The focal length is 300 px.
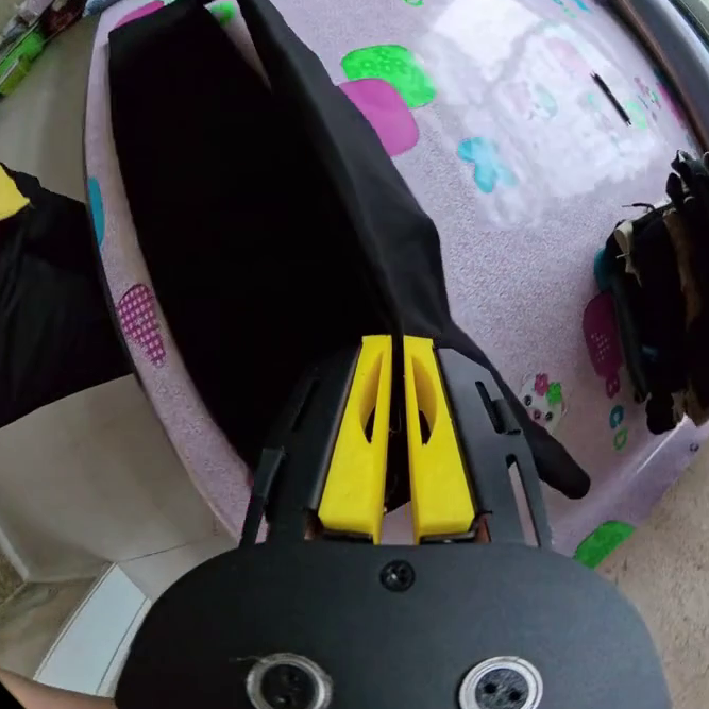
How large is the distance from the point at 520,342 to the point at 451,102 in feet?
1.195

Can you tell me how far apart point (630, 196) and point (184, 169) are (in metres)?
0.740

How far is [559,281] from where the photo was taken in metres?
0.359

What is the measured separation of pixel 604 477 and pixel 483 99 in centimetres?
68.0

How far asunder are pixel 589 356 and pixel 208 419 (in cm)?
53.9

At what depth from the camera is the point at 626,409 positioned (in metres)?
0.388

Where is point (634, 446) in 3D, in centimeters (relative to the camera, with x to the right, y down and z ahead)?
(52.8, 18.8, 39.8)

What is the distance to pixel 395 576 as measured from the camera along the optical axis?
4.8 centimetres

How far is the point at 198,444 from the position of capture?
0.333 m

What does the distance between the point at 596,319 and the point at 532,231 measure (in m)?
0.179

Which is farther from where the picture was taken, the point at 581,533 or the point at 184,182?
the point at 581,533

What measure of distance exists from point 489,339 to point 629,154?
1.810 feet

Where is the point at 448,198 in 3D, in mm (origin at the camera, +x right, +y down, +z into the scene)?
(115, -199, 337)

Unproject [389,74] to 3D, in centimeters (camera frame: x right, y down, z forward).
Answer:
(3.6, -39.8, 31.4)

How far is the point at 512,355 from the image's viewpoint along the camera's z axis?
35.9 cm

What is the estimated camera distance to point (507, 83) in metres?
0.329

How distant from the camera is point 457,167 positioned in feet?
1.096

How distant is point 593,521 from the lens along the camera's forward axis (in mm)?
404

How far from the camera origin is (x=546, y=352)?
0.364m
